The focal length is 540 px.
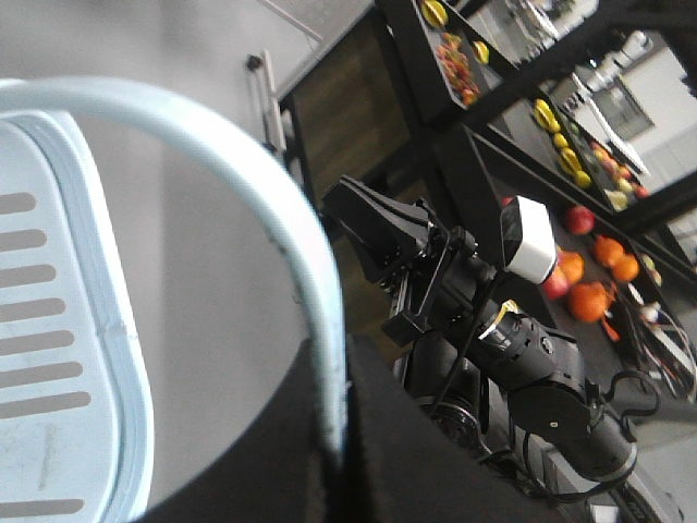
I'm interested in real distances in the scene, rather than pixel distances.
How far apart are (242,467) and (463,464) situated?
0.097ft

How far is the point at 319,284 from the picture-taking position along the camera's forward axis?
92mm

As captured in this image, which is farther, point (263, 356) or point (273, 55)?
point (273, 55)

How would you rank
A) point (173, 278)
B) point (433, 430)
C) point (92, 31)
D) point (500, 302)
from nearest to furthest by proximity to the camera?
point (433, 430)
point (500, 302)
point (173, 278)
point (92, 31)

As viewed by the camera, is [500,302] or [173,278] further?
[173,278]

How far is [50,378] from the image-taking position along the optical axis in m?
0.271

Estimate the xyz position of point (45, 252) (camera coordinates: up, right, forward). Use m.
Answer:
(-0.009, -0.133, 0.250)

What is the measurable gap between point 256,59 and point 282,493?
2.396 m

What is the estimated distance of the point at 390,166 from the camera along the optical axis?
164.6cm

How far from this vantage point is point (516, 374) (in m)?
0.423

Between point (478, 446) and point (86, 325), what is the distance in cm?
32.3

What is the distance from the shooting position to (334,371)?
0.350 ft

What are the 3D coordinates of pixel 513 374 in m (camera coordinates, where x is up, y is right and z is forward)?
(-0.110, 0.139, 0.424)

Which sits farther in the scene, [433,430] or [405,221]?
[405,221]

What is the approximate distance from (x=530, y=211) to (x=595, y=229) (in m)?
1.870

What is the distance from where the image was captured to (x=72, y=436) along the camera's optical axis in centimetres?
27.1

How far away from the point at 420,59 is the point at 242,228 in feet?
2.518

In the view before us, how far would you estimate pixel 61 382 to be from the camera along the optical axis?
271 mm

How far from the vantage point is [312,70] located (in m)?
2.107

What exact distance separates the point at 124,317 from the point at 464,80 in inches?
74.12

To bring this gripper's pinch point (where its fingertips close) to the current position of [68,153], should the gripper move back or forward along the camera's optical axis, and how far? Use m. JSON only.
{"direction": "forward", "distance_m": 0.114}

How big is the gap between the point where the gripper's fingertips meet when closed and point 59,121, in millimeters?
184

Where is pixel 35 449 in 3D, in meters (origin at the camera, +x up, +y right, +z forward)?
(-0.108, -0.150, 0.272)

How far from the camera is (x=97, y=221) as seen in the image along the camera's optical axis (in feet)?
0.804

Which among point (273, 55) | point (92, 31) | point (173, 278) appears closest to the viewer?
point (173, 278)

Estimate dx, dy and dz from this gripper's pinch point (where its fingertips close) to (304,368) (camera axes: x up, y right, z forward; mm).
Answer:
(5, -6, -21)

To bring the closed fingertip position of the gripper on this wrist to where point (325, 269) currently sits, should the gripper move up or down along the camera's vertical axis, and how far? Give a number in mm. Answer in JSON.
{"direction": "up", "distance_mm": 24}
